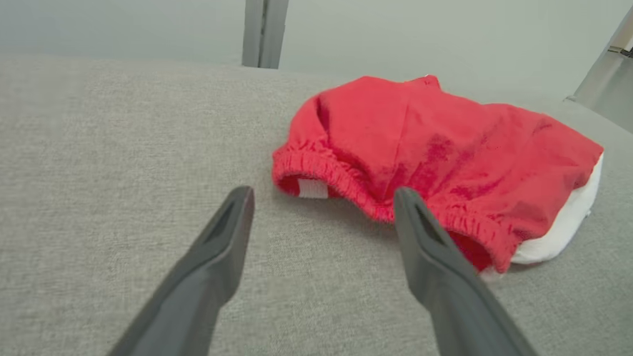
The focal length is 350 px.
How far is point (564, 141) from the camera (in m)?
0.254
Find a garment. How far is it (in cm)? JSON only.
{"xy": [434, 155], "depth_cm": 21.7}
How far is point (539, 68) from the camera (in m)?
0.939
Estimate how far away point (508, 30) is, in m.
0.828
